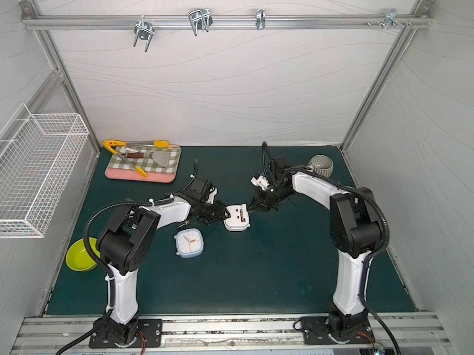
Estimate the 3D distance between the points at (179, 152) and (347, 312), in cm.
85.8
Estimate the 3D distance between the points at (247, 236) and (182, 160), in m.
0.462
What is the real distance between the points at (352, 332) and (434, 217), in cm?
42.3
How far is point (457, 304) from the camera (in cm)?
72.1
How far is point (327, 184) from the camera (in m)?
0.645
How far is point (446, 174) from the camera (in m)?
0.743
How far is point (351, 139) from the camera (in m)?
1.209
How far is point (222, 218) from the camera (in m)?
0.867
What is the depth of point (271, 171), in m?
0.867
